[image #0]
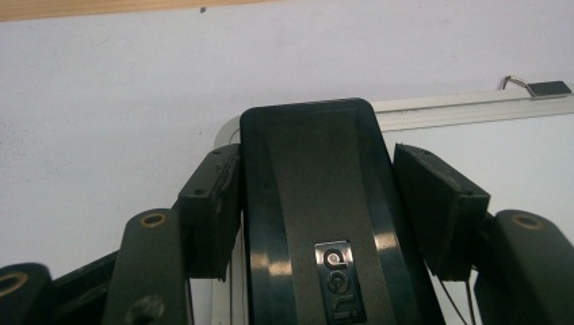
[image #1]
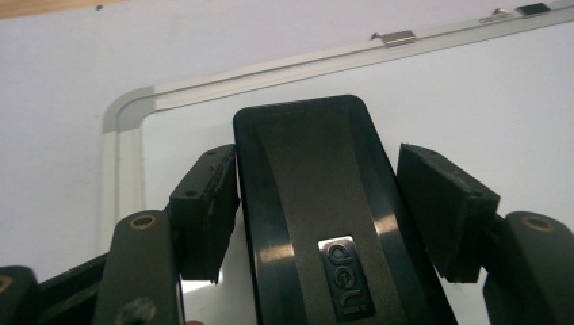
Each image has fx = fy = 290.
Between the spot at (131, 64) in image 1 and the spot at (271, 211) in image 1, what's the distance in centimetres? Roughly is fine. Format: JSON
{"estimate_cm": 15}
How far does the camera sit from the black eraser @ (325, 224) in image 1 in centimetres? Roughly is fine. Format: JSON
{"estimate_cm": 8}
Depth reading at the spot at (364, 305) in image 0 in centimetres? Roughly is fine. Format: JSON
{"estimate_cm": 7}
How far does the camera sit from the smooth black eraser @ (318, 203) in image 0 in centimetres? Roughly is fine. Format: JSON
{"estimate_cm": 8}
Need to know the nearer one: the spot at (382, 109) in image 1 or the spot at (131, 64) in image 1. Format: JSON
{"estimate": "spot at (382, 109) in image 1"}
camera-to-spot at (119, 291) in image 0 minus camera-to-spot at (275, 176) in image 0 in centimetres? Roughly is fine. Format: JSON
{"estimate_cm": -4}
